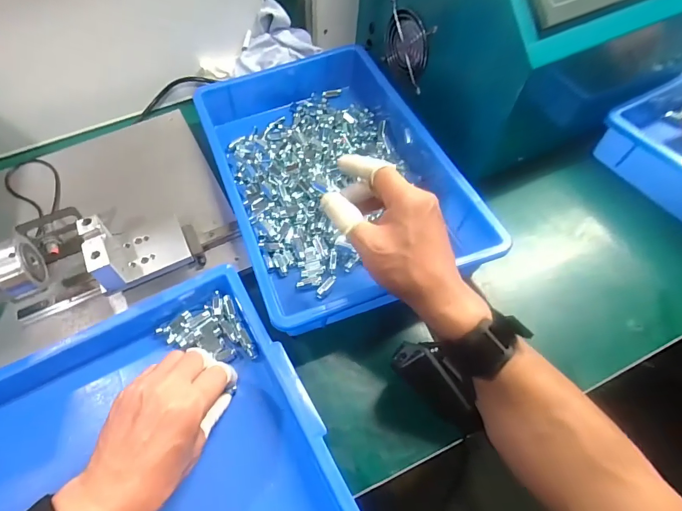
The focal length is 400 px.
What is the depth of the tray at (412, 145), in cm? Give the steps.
Endpoints: (309, 57), (395, 301)
Actual span: about 31.0 cm
Apparent span = sqrt((395 - 309)^2 + (301 - 57)^2) = 259 px
Distance = focal length * actual span / apparent span = 400 * 31.0 / 259 = 47.9 cm
